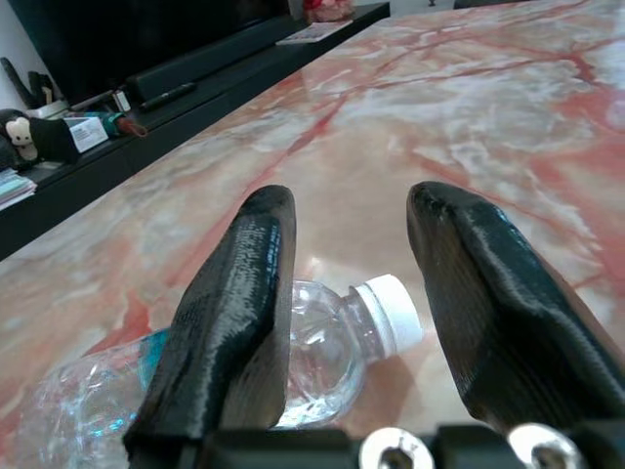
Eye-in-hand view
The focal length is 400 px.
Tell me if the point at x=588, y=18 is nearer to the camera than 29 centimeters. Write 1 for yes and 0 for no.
0
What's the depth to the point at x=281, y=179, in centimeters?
~31.1 centimeters
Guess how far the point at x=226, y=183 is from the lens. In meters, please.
~0.330 meters
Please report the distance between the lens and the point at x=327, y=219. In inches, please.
~9.9 inches
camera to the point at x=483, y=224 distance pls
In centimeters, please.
~6.8 centimeters
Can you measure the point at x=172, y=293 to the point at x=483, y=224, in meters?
~0.200 meters
